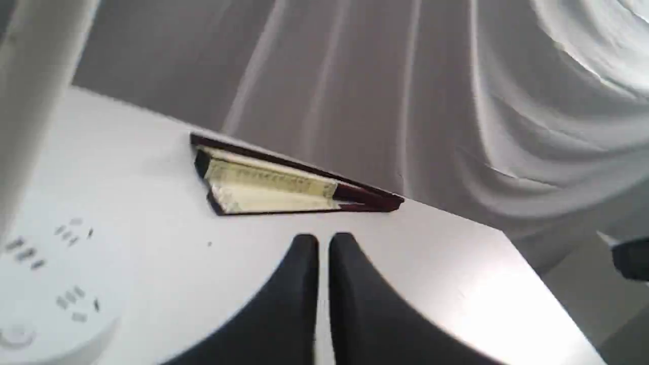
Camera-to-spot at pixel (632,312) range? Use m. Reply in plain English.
Somewhere near 2.00 m.
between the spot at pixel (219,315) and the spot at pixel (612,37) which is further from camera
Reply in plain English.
the spot at pixel (612,37)
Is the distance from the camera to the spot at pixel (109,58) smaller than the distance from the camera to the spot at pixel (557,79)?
Yep.
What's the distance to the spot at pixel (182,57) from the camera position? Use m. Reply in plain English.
The depth is 1.26 m.
